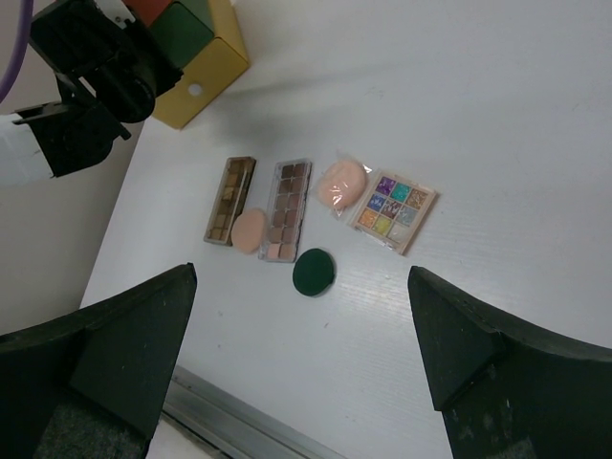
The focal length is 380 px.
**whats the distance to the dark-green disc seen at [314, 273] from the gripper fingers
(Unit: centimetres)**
26.1

